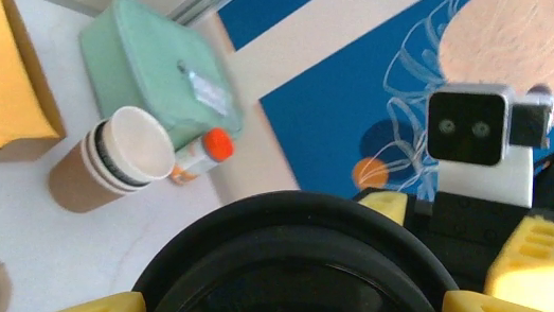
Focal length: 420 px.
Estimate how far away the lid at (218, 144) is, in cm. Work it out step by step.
True size ≈ 4.8 cm
Edges: (210, 132), (227, 157)
Size in the image = sqrt((227 - 210)^2 + (157 - 132)^2) = 30 px
Distance from the camera = focal length * true size / size in the image = 420 * 4.8 / 30 = 67.2 cm
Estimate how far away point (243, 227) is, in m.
0.10
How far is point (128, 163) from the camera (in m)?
0.42
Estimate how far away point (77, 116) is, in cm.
56.9
